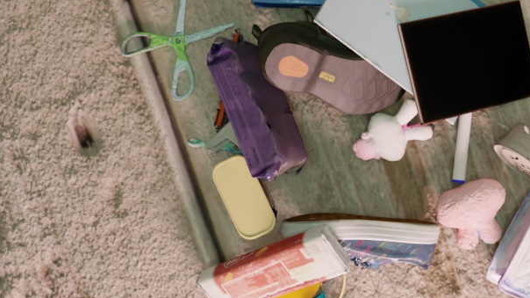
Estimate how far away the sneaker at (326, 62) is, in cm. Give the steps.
Edges: (255, 25), (374, 113)
Actual size parallel to the image plane ≈ 21.2 cm
Size in pixels = √((374 - 255)² + (113 - 25)²) = 148 px
Focal length ≈ 810 px
Depth = focal length × actual size / size in pixels = 810 × 21.2 / 148 = 116.0 cm
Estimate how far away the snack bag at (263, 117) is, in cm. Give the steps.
Edges: (222, 37), (276, 177)
Actual size parallel to the image plane ≈ 21.0 cm
Size in pixels = √((276 - 222)² + (177 - 37)²) = 150 px
Depth = focal length × actual size / size in pixels = 810 × 21.0 / 150 = 113.4 cm
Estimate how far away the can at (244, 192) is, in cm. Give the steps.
Edges: (226, 158), (262, 236)
Actual size parallel to the image plane ≈ 12.4 cm
Size in pixels = √((262 - 226)² + (236 - 158)²) = 86 px
Depth = focal length × actual size / size in pixels = 810 × 12.4 / 86 = 116.8 cm
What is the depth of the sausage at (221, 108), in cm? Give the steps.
Edges: (239, 29), (218, 130)
Actual size parallel to the image plane ≈ 15.1 cm
Size in pixels = √((239 - 218)² + (130 - 29)²) = 103 px
Depth = focal length × actual size / size in pixels = 810 × 15.1 / 103 = 118.7 cm
